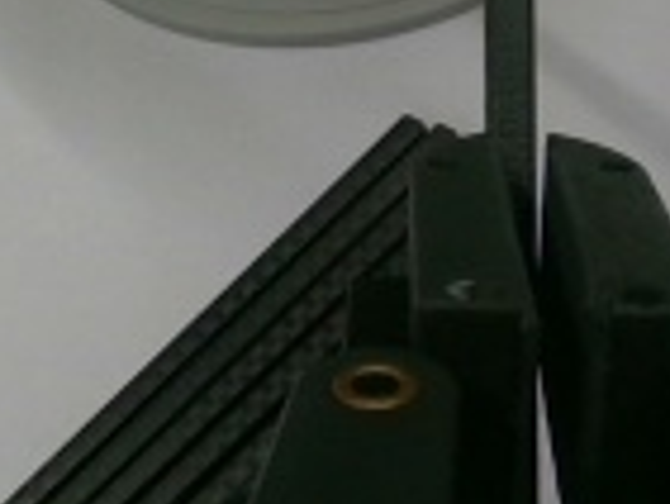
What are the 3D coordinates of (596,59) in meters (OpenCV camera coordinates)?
(0.055, -0.040, 0.209)

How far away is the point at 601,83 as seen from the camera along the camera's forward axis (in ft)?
0.68

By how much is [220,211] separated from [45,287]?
0.121ft

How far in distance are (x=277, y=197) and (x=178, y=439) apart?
0.05 meters

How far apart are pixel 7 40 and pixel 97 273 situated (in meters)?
0.07

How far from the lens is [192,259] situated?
0.21 meters

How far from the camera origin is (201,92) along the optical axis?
0.727 feet

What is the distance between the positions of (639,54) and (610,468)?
0.501ft

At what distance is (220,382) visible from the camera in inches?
7.52

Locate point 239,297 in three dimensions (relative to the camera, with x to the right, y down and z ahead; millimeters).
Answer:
(-17, 8, 197)

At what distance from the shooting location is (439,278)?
0.08 metres

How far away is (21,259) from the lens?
0.21 meters

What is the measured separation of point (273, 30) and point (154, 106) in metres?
0.03

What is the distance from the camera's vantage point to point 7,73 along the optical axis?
0.23 metres

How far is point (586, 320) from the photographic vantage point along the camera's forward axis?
73 mm

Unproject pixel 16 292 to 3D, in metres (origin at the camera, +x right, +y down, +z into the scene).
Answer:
(-0.062, 0.007, 0.210)

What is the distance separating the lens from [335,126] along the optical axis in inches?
8.39
